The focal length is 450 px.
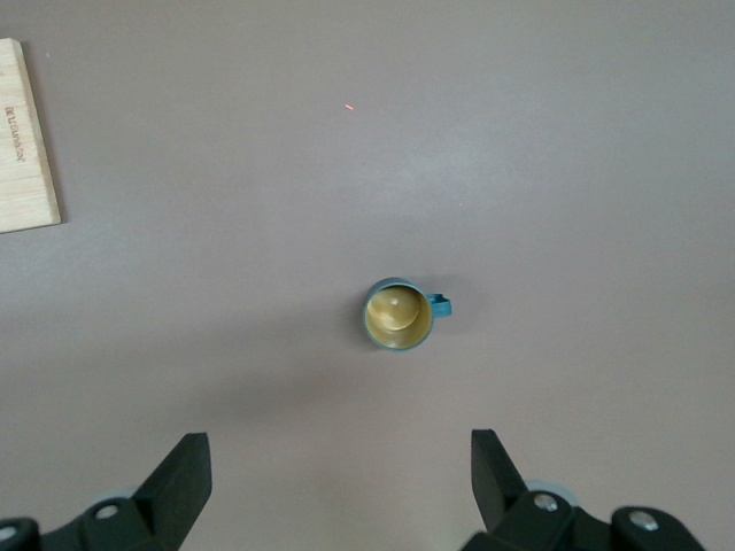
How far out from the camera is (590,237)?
0.597 meters

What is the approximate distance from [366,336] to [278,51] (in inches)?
15.54

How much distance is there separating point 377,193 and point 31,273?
48.8cm

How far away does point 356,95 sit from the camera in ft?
1.895

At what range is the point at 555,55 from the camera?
57.0 cm

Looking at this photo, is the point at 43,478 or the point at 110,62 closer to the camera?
the point at 110,62

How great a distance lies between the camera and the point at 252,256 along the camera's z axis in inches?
23.72

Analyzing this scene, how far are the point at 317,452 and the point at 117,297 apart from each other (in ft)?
1.159

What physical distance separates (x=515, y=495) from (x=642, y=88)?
63.6 cm

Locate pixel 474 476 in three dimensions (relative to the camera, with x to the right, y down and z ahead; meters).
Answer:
(0.035, 0.068, 0.150)

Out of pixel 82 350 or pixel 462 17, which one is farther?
pixel 82 350

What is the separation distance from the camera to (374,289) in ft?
1.886

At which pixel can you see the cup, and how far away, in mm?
[399, 316], 597 mm

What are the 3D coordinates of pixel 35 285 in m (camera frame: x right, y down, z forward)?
(-0.463, 0.011, 0.608)

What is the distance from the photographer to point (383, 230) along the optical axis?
0.598 meters

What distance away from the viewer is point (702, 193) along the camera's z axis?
0.589 meters

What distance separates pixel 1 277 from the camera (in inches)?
23.88
